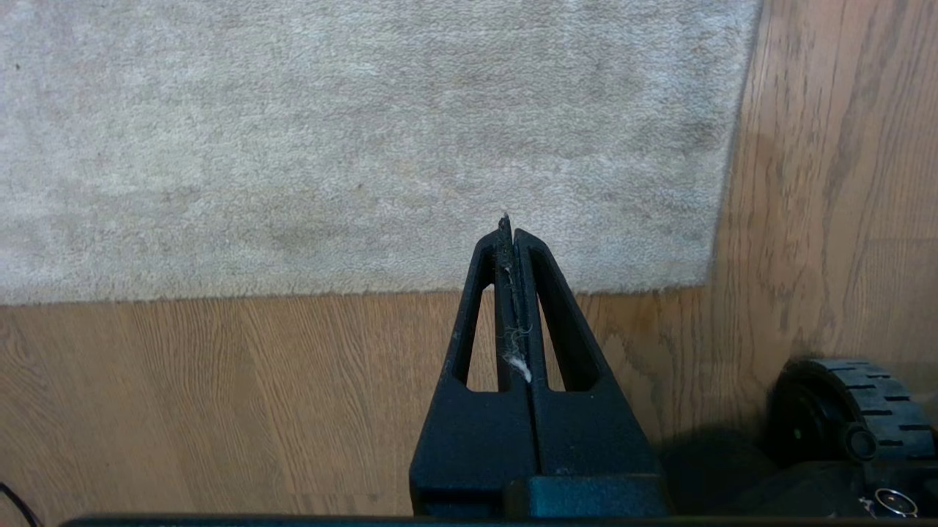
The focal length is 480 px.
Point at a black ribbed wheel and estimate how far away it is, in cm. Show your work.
Location: (835, 394)
Endpoints: (769, 413), (919, 406)
Span in the image = √((919 - 769)² + (413 - 406)²) = 150 px
True span ≈ 13.8 cm
Distance = focal length × true span / span in the image = 480 × 13.8 / 150 = 44.2 cm
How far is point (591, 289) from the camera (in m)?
0.468
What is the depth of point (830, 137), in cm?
42.8
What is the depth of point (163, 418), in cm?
58.7
